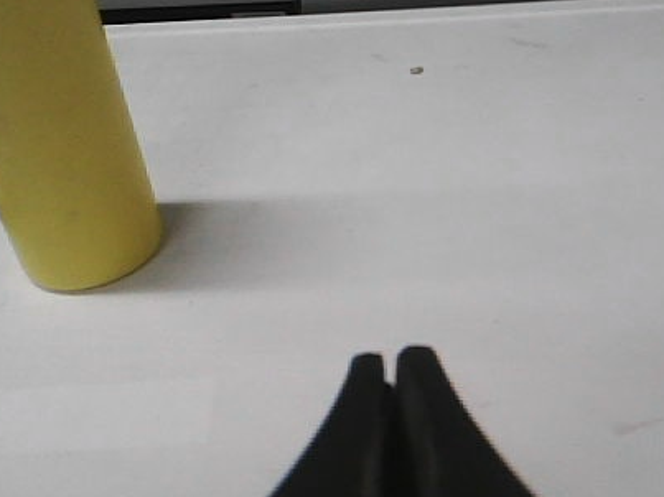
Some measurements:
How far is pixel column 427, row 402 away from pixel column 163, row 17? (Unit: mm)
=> 541 mm
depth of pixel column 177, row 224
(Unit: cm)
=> 39.5 cm
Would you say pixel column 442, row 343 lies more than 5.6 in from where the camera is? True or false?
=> true
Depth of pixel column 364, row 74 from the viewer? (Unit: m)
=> 0.494 m
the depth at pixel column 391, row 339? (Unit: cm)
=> 32.4 cm
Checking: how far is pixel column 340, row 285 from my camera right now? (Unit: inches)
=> 13.8 in
